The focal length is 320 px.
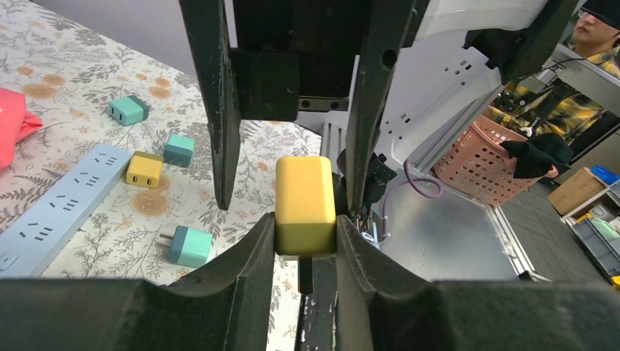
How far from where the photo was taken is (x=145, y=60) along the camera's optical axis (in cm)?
66.6

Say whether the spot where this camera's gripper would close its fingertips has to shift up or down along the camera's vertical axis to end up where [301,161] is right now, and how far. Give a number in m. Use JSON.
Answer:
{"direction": "up", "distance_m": 0.026}

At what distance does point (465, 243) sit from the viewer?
2.349 feet

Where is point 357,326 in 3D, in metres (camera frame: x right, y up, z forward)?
(0.010, -0.033, 0.070)

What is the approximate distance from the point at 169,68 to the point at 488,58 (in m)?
0.617

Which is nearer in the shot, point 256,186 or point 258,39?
point 258,39

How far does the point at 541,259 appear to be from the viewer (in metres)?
2.535

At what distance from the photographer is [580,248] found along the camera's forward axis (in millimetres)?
3066

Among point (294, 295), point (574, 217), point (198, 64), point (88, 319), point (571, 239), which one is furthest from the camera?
point (574, 217)

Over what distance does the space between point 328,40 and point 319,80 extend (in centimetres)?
3.0

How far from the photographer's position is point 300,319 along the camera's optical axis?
405 millimetres

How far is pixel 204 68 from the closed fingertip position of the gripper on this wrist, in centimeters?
8.8

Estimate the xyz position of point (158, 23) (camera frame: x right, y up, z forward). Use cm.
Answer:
(-34.2, 34.8, 69.6)

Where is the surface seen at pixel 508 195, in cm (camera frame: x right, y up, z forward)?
(56.6, -4.8, 89.6)

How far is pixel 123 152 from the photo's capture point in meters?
0.432

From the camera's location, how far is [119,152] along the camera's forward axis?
429 mm

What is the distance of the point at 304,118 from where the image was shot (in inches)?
32.25

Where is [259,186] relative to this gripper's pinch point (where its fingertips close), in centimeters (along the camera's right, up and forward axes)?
(-8.8, 0.5, 39.6)

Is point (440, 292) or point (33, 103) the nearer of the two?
point (440, 292)

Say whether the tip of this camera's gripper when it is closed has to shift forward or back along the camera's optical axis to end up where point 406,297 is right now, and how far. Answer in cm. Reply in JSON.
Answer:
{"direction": "back", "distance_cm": 10.6}

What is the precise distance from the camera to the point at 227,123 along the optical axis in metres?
0.161

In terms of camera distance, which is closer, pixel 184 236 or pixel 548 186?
pixel 184 236

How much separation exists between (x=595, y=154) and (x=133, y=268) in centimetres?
458.6

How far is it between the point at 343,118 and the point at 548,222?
3382 mm

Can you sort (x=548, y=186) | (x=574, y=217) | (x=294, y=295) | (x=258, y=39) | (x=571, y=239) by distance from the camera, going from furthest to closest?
1. (x=548, y=186)
2. (x=574, y=217)
3. (x=571, y=239)
4. (x=294, y=295)
5. (x=258, y=39)

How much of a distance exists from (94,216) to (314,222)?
36.3cm

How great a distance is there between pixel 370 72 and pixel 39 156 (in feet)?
1.494
